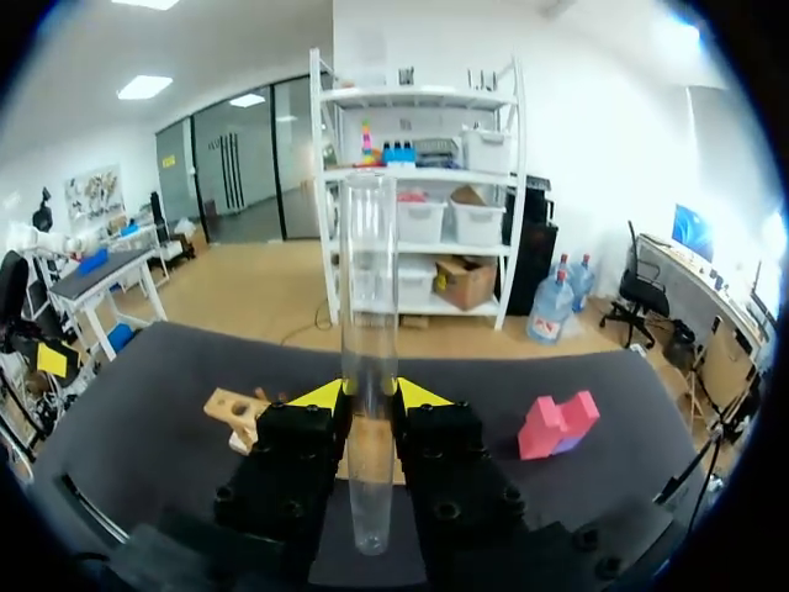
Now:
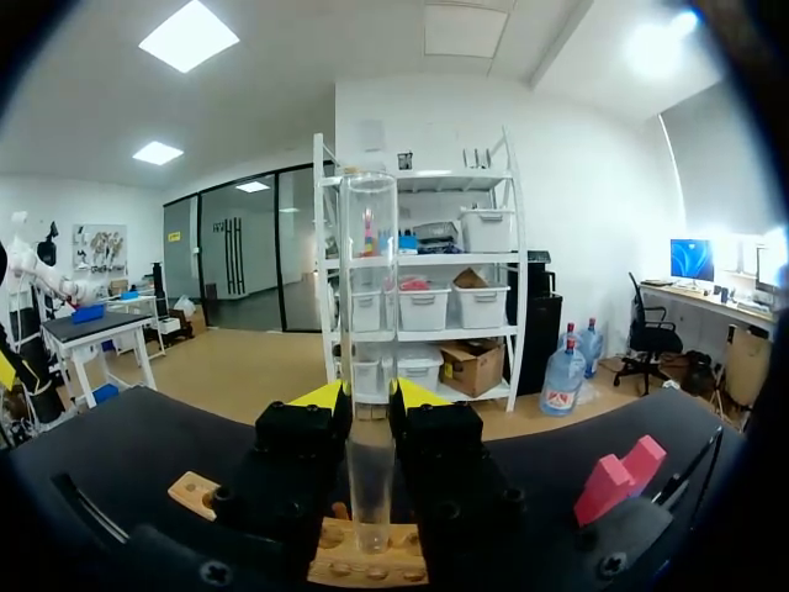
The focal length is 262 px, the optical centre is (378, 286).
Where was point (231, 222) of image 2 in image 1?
[226, 138]
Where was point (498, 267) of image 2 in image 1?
[497, 187]
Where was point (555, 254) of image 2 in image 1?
[555, 184]
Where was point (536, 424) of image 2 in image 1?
[521, 349]
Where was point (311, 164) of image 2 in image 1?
[307, 76]
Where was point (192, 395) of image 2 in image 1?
[199, 315]
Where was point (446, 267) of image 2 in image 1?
[444, 182]
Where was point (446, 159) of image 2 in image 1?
[451, 76]
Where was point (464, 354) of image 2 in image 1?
[457, 268]
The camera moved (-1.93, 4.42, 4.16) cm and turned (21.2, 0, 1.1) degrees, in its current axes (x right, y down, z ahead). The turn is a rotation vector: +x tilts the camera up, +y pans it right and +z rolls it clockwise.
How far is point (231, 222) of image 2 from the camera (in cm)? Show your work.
Match in image 1: (226, 138)
Lens distortion: too large to triangulate
Depth by eye ~ 325.9 cm
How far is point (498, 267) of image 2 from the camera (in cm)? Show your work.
Match in image 1: (497, 187)
Lens distortion: too large to triangulate
Depth by eye ~ 173.0 cm
